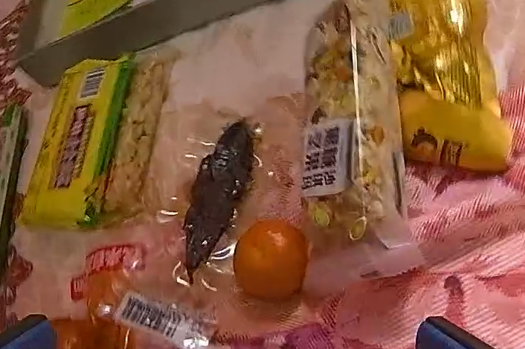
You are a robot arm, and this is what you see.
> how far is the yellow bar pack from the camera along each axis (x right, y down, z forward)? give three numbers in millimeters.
(-80, -24, 294)
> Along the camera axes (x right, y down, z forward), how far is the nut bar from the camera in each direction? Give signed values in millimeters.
(46, -21, 214)
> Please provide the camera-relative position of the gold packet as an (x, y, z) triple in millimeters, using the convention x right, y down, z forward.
(94, -50, 234)
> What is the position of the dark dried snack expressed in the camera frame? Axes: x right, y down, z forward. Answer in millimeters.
(-8, -1, 271)
